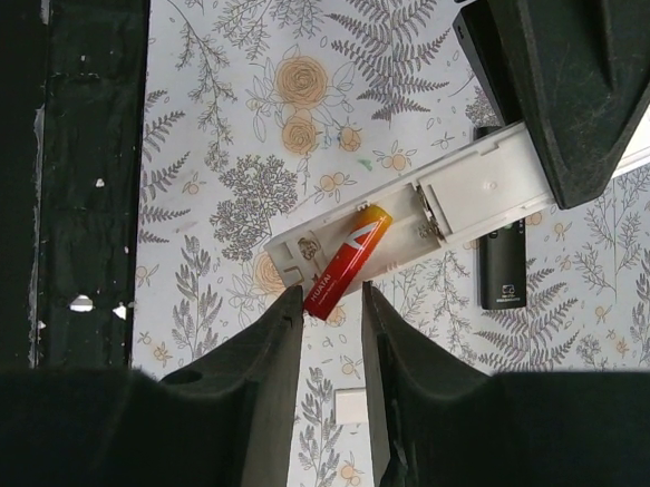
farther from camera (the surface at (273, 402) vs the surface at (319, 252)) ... the surface at (319, 252)
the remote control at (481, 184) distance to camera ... 5.6 inches
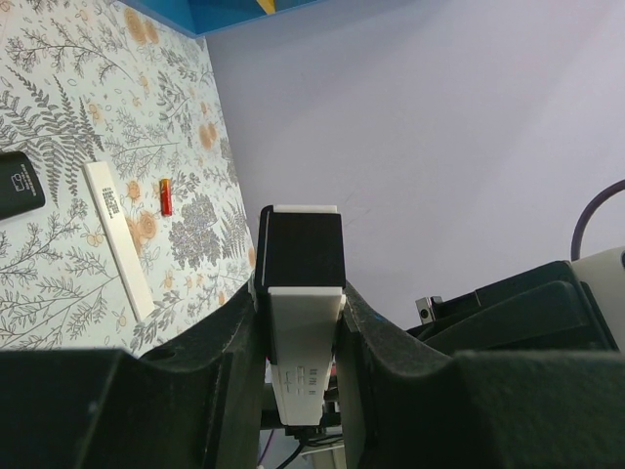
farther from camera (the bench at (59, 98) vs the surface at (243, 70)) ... the surface at (243, 70)
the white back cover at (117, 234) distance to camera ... 13.6 inches
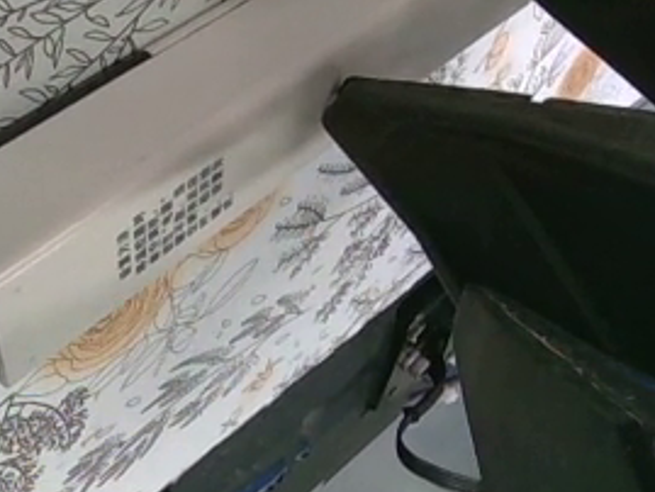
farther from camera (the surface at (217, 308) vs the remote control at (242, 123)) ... the surface at (217, 308)
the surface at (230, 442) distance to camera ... 13.0 inches
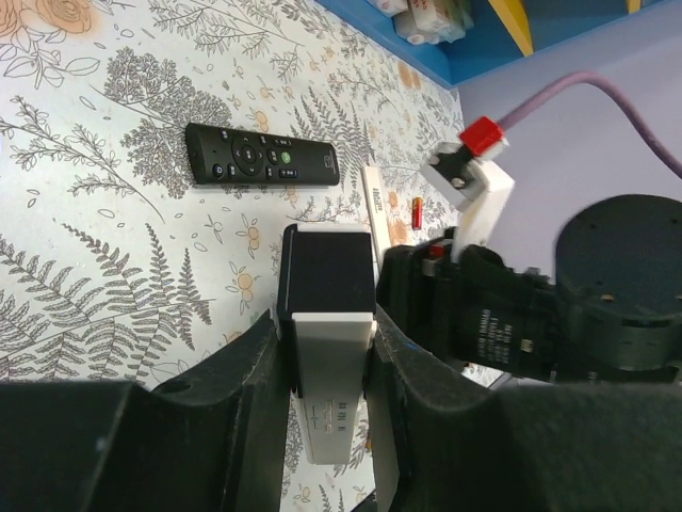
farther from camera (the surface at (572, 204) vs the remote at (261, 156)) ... the surface at (572, 204)
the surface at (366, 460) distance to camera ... 14.6 inches
